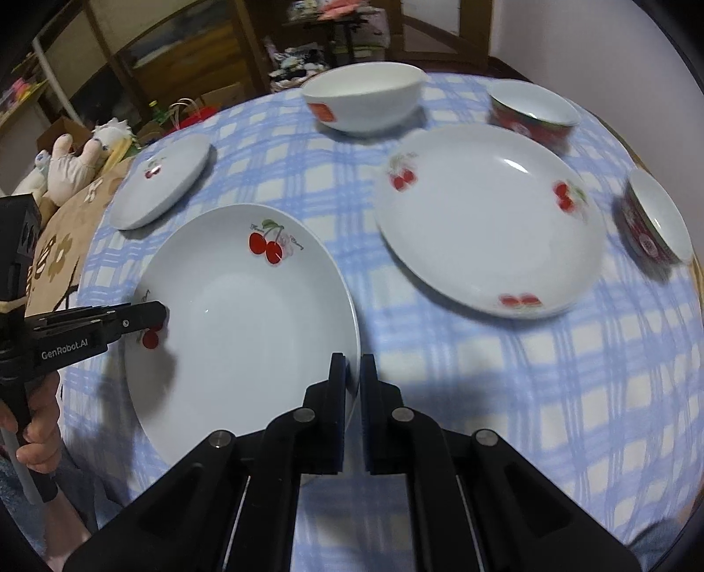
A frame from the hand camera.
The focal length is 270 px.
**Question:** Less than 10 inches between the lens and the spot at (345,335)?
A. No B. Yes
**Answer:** B

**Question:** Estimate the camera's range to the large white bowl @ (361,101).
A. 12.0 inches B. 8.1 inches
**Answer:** B

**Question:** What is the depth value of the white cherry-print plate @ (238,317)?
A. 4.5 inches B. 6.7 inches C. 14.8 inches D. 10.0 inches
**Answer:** B

